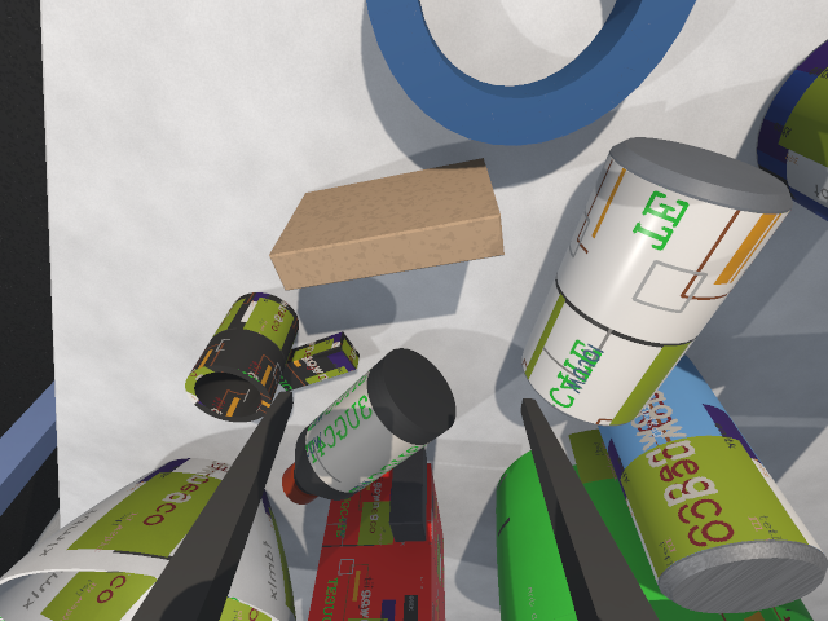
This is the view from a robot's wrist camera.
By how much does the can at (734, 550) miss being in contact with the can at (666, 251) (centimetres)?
0.4

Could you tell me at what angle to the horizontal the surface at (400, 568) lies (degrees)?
90

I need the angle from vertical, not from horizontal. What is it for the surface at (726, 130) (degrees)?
90

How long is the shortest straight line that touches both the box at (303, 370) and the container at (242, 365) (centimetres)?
0.5

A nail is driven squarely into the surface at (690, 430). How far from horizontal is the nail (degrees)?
0

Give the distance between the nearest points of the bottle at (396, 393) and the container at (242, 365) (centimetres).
4.1

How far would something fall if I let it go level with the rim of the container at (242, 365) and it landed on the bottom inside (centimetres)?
5.7

